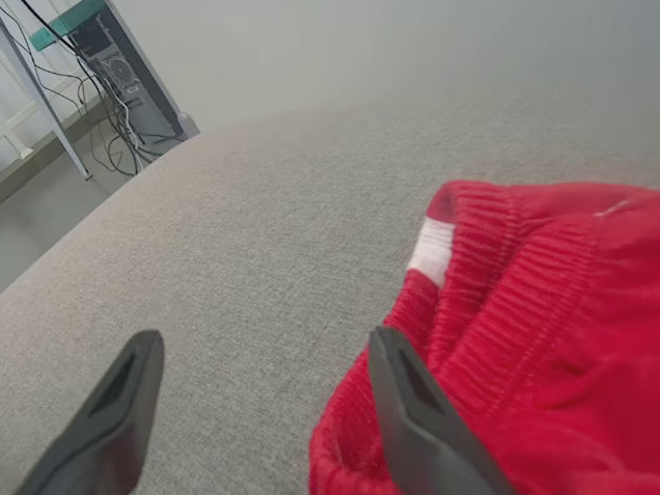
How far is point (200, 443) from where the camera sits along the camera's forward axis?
191 mm

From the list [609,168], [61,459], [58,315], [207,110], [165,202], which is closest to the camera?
[61,459]

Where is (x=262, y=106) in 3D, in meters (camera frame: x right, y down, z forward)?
(-0.127, -0.256, 0.956)

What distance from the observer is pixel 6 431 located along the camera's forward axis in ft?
0.833

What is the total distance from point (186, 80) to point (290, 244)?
2.835ft

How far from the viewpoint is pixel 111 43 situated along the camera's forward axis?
5.053 ft

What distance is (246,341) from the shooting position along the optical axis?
0.745 ft

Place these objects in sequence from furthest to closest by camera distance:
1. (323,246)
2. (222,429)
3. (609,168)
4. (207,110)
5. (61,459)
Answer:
(207,110), (323,246), (609,168), (222,429), (61,459)

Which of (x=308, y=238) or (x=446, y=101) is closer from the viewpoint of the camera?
(x=308, y=238)

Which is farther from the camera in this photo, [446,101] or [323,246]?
[446,101]

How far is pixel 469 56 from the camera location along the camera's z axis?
26.23 inches

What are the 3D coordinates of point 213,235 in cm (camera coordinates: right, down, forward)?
(-7.6, -0.8, 32.9)

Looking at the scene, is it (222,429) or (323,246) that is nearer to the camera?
(222,429)

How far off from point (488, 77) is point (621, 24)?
151 millimetres

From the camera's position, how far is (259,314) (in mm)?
238

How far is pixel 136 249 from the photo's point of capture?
1.203 ft

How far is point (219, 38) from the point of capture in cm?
89.3

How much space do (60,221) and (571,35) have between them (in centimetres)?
163.2

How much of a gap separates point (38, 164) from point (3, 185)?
190 mm

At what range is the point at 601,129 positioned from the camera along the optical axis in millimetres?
259

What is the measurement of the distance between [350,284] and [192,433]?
9.3cm

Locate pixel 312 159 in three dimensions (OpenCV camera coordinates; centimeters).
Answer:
(-1.3, -6.0, 36.4)

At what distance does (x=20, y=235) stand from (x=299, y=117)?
5.714ft
